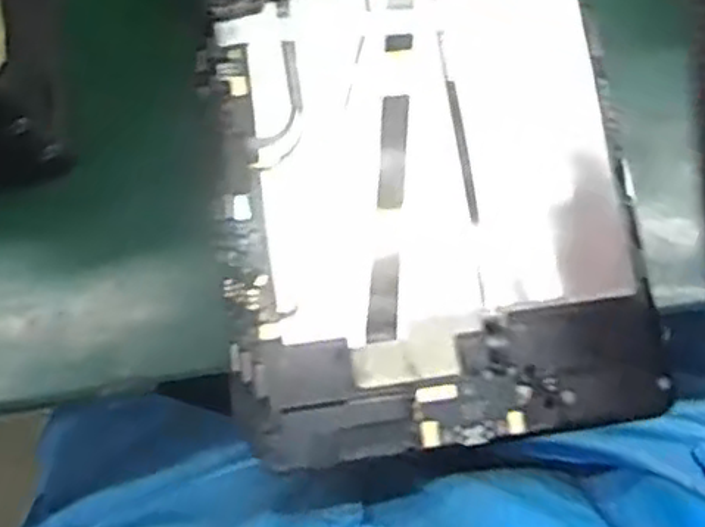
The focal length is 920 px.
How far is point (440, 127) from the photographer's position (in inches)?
13.73

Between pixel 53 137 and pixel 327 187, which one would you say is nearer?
pixel 327 187

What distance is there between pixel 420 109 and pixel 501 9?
53mm

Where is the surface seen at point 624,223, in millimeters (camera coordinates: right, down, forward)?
(102, -15, 339)

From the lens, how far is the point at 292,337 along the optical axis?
1.084 ft

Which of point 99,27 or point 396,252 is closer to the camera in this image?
point 396,252

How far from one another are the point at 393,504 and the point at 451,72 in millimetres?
169

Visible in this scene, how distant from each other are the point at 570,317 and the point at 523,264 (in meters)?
0.026

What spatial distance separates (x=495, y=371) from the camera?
32.9 centimetres

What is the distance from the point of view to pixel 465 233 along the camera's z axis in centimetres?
34.1

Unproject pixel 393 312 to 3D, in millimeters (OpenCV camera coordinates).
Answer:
(15, 18, 334)

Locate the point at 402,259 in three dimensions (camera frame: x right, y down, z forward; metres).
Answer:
(0.019, -0.001, 0.338)

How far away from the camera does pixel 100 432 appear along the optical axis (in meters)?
0.603

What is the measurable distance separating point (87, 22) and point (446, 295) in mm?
227

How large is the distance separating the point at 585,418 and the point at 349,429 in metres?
0.084

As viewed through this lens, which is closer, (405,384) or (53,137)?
(405,384)

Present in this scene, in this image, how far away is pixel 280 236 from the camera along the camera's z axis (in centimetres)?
34.1

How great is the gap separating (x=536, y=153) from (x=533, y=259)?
0.136ft

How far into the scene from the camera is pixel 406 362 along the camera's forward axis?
13.00 inches

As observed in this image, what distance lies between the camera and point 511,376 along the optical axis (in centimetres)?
32.8

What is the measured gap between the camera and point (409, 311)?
0.334 metres
